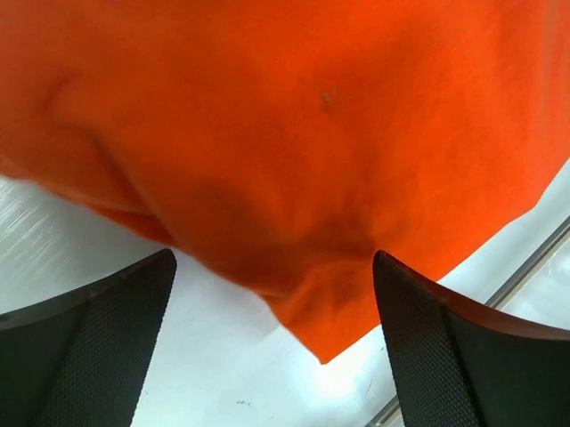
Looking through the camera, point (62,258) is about 12.8 cm away.
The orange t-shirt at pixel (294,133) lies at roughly 11.8 cm from the camera.
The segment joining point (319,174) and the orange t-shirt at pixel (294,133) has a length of 1.8 cm.
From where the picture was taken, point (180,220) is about 11.2 cm away.
